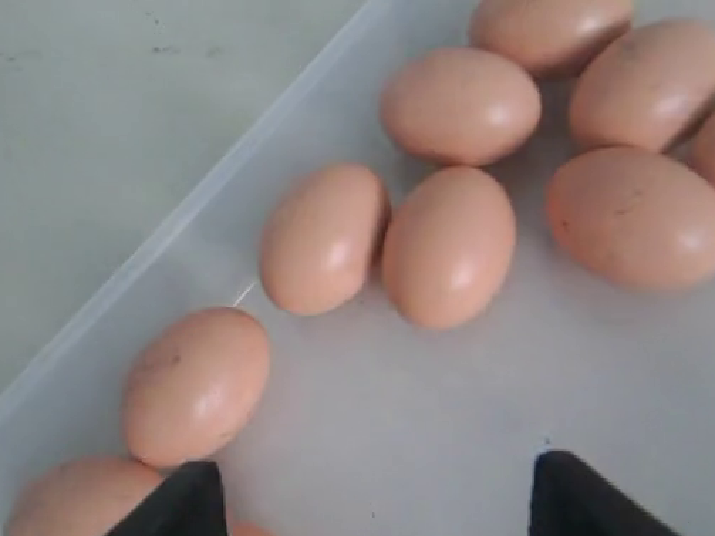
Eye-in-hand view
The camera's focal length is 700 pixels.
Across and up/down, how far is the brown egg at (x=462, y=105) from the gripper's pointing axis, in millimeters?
Right by 33 mm, up by 56 mm.
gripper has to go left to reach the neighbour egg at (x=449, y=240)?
No.
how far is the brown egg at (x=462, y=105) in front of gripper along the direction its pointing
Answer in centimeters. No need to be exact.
15 cm.
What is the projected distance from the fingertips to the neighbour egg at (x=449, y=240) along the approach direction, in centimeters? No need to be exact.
11 cm.
